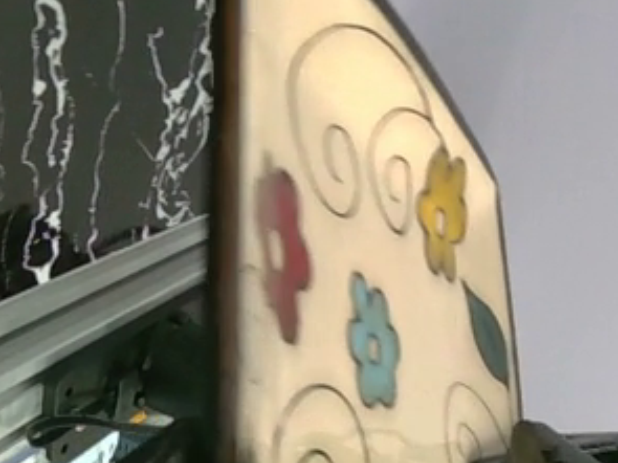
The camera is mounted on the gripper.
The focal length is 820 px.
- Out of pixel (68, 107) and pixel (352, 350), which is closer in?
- Pixel (352, 350).
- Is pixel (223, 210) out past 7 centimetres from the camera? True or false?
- True.
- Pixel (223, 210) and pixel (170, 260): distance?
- ~40.2 centimetres.
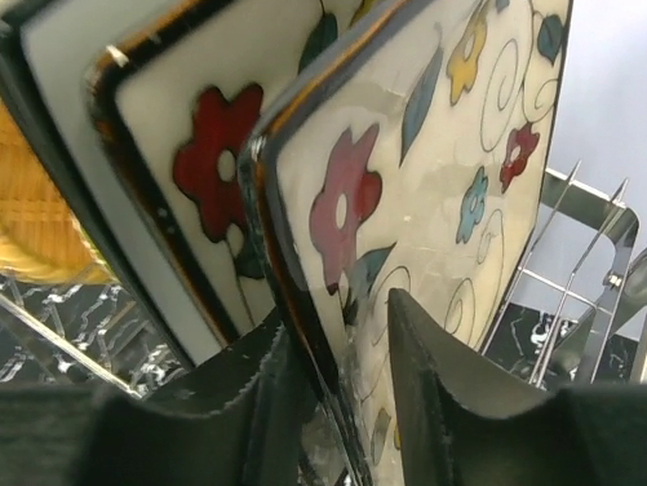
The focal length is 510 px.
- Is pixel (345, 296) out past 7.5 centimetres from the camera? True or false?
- True.
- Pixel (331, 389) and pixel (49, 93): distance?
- ~8.9 centimetres.
